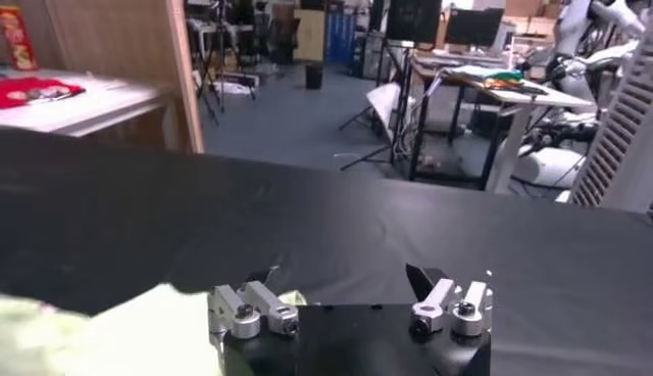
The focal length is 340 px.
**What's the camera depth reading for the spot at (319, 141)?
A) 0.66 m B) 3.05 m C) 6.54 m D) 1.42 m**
B)

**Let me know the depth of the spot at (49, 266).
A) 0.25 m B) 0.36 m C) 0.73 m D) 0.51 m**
B)

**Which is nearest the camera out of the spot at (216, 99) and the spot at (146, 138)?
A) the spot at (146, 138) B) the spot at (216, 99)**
A)

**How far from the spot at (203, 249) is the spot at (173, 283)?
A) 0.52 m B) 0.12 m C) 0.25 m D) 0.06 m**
D)

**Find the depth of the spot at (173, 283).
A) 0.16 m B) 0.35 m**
B)

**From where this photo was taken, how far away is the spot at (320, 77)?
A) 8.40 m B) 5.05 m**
B)

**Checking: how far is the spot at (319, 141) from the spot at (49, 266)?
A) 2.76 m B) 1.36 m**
A)

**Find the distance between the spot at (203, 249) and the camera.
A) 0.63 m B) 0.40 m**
B)

